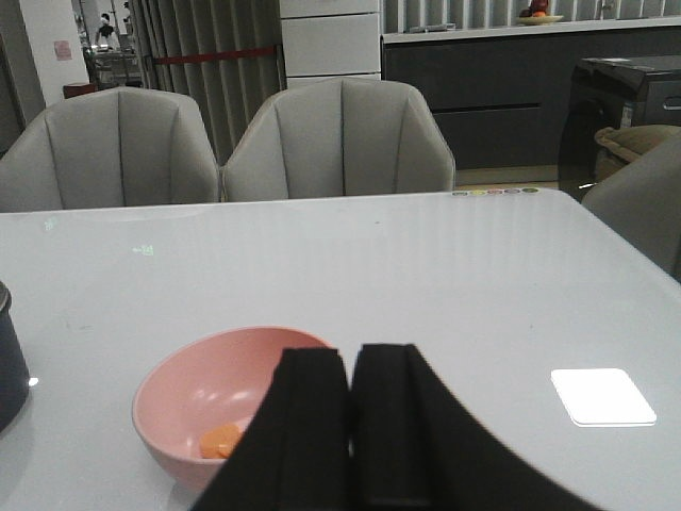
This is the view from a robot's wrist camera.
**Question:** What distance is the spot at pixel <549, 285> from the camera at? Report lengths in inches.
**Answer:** Somewhere near 22.0 inches.

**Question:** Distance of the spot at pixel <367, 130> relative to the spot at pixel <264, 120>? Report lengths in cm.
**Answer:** That's roughly 22.0 centimetres.

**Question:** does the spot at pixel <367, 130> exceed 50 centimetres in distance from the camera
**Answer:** yep

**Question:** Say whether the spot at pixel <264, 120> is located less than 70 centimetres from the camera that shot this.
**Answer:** nope

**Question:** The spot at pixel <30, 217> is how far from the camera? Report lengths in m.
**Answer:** Its depth is about 0.888 metres.

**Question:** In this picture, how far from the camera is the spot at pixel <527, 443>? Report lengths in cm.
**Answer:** About 35.9 centimetres.

